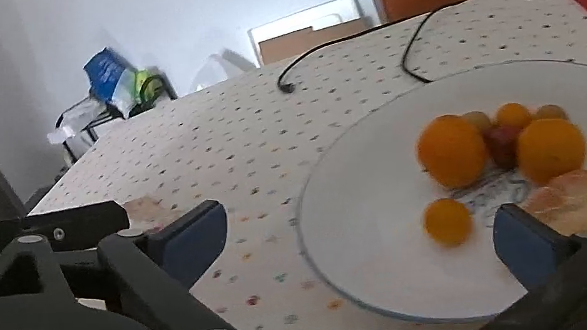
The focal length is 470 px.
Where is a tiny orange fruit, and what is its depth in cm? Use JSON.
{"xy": [446, 217], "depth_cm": 23.2}
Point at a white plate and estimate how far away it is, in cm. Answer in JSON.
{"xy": [363, 203], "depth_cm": 27.4}
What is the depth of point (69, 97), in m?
2.095
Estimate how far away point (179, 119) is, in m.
0.582
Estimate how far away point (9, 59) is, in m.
2.012
